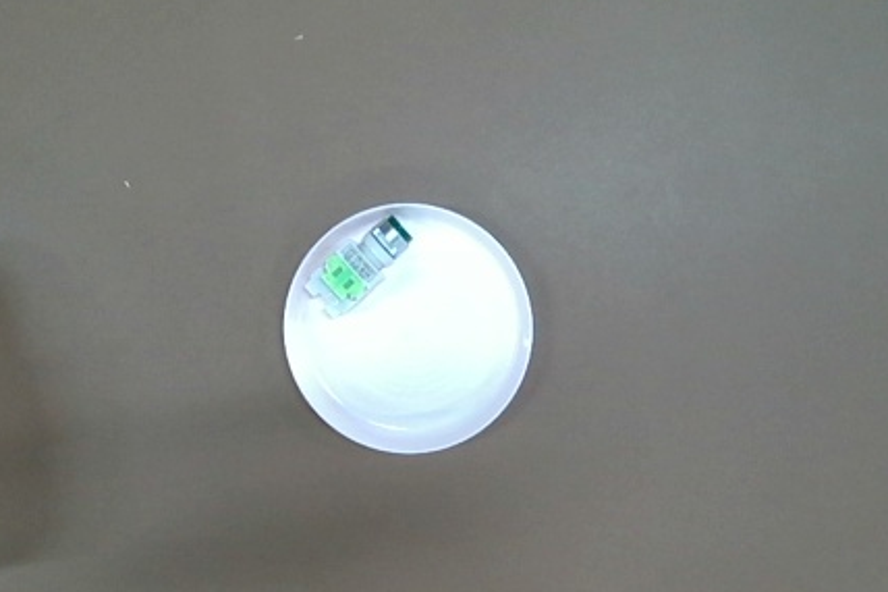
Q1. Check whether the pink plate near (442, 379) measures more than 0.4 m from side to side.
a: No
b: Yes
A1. a

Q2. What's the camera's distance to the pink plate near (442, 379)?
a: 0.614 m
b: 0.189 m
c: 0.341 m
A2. a

